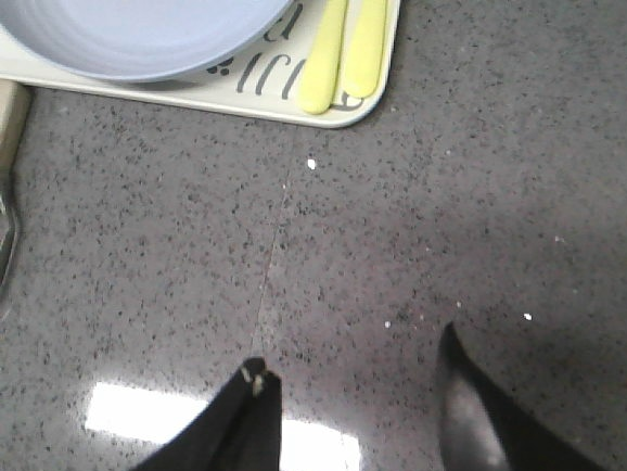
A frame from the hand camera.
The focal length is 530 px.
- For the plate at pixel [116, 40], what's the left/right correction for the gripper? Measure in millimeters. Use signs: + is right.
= -153
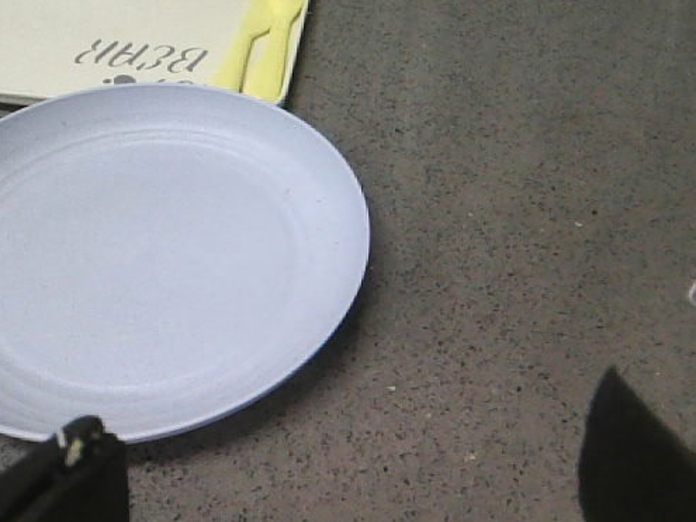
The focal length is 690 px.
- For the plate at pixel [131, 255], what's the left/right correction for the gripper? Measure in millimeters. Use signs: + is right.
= -110
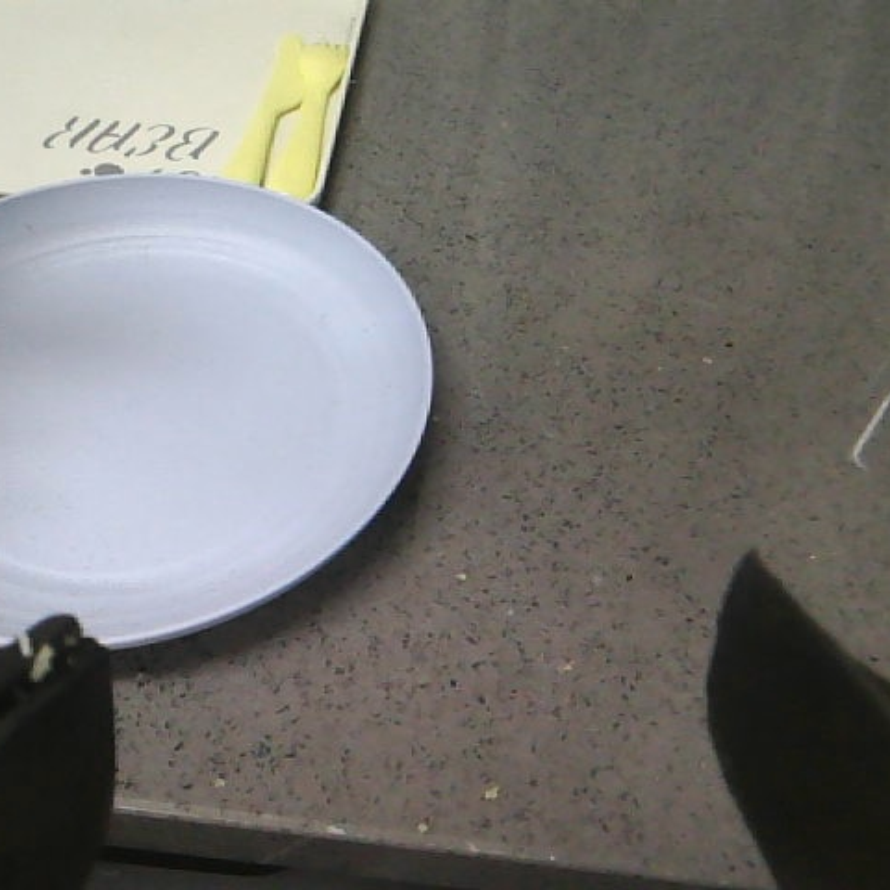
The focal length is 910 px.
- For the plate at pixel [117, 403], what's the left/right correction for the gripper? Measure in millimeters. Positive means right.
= -109
